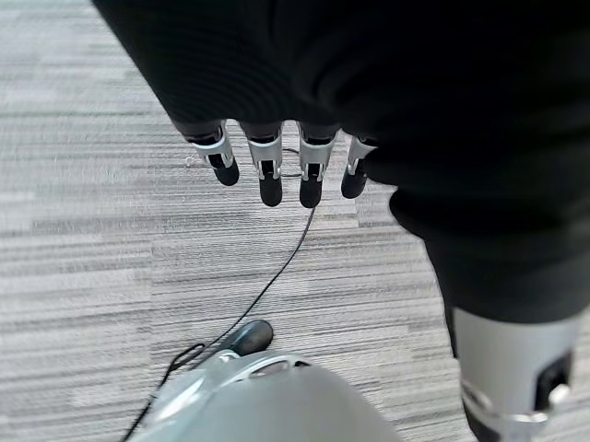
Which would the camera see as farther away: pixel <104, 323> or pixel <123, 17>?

Pixel <104, 323>

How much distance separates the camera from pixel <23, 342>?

21.4 in

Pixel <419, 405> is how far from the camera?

24.9 in

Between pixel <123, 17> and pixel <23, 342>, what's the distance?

28.7 in

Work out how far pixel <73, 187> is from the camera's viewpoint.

23.7 in

